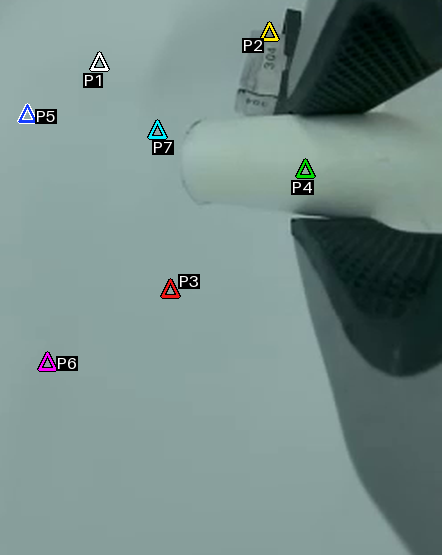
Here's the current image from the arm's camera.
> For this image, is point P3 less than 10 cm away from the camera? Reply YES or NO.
NO.
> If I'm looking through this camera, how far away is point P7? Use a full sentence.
Seen from the camera, point P7 lies at a depth of 32.0 cm.
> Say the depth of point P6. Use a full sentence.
The camera depth at point P6 is 30.1 cm.
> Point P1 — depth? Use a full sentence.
The estimated depth of point P1 from the camera is 32.5 cm.
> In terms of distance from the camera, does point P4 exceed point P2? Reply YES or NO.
NO.
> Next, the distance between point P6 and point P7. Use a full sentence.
Taking depth into account, point P6 and point P7 are 33.7 cm apart.
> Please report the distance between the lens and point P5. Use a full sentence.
Seen from the camera, point P5 lies at a depth of 31.6 cm.
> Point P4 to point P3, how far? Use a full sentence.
A straight line from point P4 to point P3 would be 23.2 cm long.
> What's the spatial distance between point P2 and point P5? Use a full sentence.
The segment joining point P2 and point P5 has a length of 46.2 cm.
